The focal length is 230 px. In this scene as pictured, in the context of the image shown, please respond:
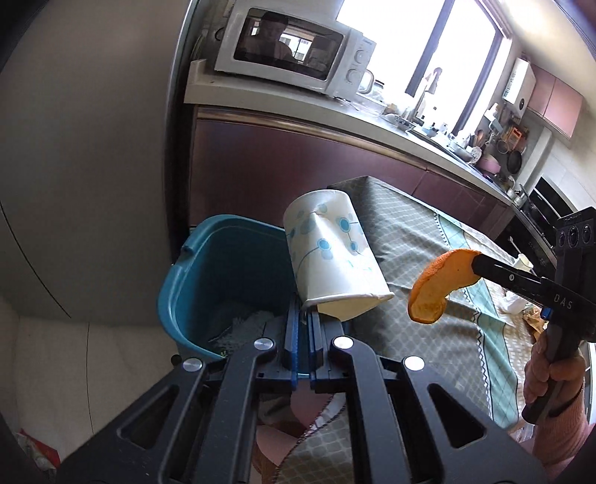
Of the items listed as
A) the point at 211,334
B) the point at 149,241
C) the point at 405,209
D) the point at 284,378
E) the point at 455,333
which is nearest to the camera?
the point at 284,378

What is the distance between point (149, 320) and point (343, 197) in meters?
0.82

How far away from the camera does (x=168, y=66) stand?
0.22 m

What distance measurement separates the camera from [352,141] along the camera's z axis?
52.5 centimetres

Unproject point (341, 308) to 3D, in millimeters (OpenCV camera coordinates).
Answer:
(21, 35, 114)

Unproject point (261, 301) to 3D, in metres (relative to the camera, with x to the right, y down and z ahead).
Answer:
(-0.068, 0.106, 0.387)

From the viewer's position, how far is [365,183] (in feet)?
1.37

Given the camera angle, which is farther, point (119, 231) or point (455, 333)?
point (119, 231)

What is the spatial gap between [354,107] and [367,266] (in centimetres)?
70.4

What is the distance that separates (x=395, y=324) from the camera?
190 millimetres

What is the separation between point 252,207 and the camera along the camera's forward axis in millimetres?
589

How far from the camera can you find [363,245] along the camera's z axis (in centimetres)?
14.2

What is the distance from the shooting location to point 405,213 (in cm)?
36.6

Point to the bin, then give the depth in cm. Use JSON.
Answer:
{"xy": [224, 276], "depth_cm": 34.7}

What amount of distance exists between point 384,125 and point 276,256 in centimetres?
51.7

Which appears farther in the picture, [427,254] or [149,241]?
[149,241]

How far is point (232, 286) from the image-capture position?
36.8 centimetres

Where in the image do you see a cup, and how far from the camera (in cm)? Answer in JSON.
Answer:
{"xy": [332, 257], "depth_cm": 12.3}

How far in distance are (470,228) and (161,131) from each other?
0.68 meters
